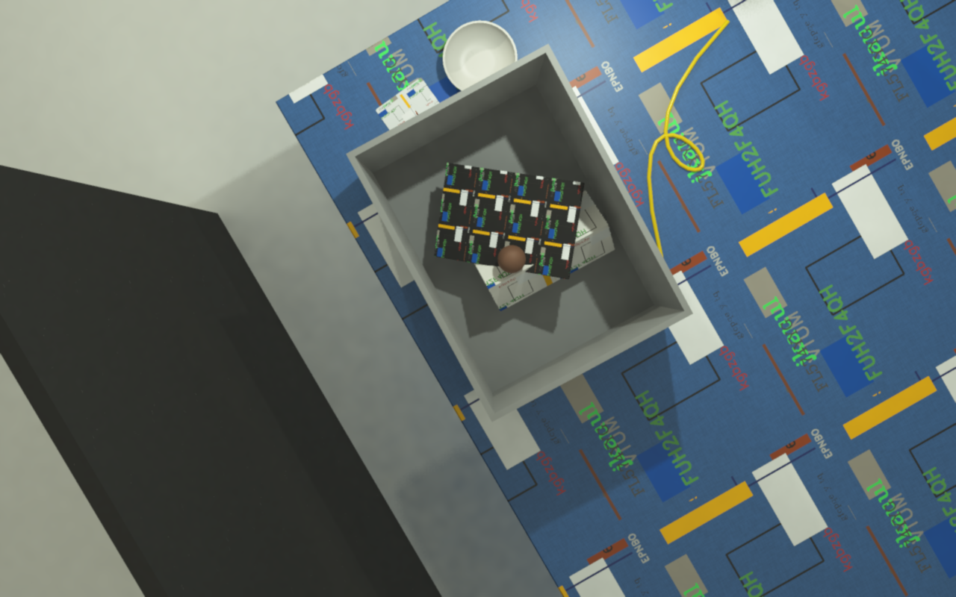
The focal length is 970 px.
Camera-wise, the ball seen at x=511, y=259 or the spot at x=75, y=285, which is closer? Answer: the spot at x=75, y=285
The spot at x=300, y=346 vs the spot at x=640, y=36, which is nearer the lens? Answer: the spot at x=640, y=36
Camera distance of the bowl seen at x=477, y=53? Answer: 1.48 m
